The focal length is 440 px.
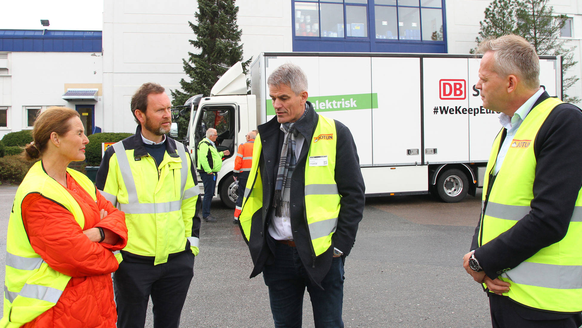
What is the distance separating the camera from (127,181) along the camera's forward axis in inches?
100

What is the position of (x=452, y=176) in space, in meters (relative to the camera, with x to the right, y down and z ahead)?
(3.98, 0.30, 10.81)

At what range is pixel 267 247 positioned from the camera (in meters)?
2.49

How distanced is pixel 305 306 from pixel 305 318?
30 centimetres

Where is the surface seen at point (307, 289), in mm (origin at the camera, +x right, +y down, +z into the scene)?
(96, 743, 2634)

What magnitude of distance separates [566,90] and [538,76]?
1079 inches

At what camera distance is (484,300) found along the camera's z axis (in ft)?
14.0

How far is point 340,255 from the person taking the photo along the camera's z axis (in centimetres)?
245

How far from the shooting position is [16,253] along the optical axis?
196 centimetres

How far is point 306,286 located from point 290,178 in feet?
2.09

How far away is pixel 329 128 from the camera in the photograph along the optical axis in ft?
8.15

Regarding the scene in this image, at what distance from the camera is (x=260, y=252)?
8.07 ft

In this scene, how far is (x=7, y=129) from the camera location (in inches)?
1007

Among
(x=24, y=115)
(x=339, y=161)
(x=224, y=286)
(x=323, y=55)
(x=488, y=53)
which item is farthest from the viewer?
(x=24, y=115)

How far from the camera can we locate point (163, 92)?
8.83ft

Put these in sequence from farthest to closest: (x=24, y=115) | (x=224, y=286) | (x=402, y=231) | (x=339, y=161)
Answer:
(x=24, y=115) → (x=402, y=231) → (x=224, y=286) → (x=339, y=161)

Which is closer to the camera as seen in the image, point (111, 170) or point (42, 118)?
point (42, 118)

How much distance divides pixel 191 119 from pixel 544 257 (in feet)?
30.0

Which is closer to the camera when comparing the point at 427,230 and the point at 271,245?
the point at 271,245

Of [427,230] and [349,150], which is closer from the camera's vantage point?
[349,150]

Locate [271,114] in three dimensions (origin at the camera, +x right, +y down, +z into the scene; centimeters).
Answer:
(-42, -107, 963)

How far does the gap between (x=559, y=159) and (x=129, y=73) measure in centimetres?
2264

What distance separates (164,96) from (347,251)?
141 cm
